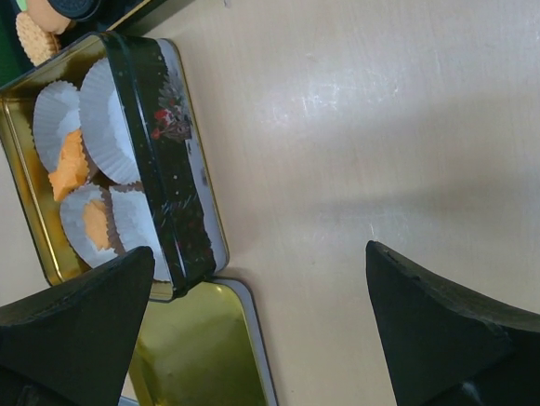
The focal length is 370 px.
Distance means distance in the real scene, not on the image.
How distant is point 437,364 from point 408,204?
11.9 cm

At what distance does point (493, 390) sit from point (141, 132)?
0.679 ft

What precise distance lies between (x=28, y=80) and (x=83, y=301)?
10.28 inches

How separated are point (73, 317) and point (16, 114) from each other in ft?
0.983

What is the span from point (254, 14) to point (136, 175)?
14.5 cm

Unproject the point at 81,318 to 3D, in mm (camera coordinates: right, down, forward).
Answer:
(-48, 29, 93)

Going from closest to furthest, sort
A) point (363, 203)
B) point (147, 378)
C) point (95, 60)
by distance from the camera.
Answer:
point (363, 203) < point (95, 60) < point (147, 378)

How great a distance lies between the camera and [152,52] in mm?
229

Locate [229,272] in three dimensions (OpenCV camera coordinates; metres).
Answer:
(-0.031, 0.052, 0.275)

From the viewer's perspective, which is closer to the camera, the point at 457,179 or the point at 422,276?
the point at 422,276

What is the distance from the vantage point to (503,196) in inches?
6.65

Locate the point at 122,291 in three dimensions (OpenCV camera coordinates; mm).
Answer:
(-48, 29, 118)

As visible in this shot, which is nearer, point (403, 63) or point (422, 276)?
point (422, 276)

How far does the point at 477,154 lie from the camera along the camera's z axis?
0.170m

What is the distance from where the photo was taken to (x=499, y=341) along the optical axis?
0.201 ft

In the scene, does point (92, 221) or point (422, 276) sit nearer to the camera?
point (422, 276)

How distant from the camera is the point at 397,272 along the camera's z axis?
0.110 meters

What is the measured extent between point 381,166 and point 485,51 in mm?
69

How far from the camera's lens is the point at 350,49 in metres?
0.189

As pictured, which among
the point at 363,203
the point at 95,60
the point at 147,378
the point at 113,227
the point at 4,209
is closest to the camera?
the point at 363,203

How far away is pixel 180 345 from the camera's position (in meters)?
0.331

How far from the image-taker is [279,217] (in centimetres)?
23.9

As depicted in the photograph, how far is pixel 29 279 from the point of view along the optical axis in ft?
1.537
